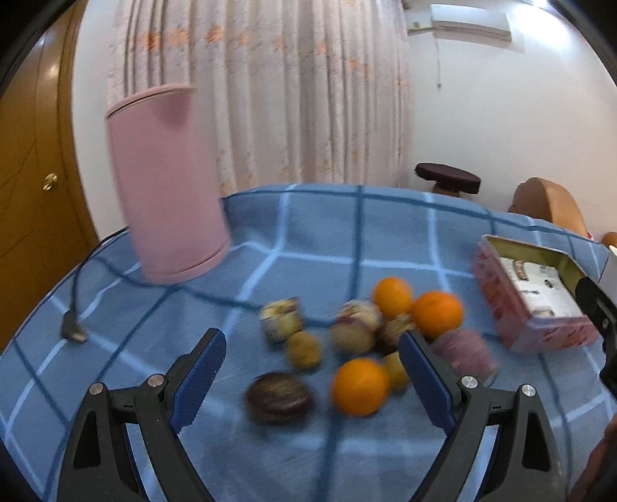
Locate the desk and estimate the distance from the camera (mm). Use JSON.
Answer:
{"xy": [309, 232], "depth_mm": 313}

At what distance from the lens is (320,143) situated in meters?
1.190

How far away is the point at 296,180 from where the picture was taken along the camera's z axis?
1247 mm

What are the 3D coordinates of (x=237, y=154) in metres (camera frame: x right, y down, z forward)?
(-0.321, -0.489, 0.930)

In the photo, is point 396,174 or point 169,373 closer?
point 169,373

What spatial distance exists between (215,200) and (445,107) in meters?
2.517

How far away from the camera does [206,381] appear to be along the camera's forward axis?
0.085 meters

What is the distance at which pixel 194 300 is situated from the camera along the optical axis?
224mm

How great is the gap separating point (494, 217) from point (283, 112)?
40.67 inches

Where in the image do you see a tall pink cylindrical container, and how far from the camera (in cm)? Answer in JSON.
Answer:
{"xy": [166, 185], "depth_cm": 20.5}

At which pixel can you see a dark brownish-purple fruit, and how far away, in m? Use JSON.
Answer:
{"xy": [280, 398], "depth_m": 0.122}

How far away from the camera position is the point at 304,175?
130.7 cm

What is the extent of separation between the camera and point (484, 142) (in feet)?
5.306

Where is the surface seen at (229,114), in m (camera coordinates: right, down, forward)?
(-0.341, -0.640, 0.811)

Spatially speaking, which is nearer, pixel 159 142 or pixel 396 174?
pixel 159 142

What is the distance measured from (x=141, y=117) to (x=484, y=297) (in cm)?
41.0

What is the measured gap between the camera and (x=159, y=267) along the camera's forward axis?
0.800 ft

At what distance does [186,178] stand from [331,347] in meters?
0.222

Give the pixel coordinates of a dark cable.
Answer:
(75, 309)

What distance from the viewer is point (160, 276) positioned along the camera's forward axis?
249mm

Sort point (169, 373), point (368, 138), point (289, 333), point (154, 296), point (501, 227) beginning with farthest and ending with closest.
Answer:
point (368, 138) > point (501, 227) > point (154, 296) > point (289, 333) > point (169, 373)

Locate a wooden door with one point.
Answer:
(35, 174)
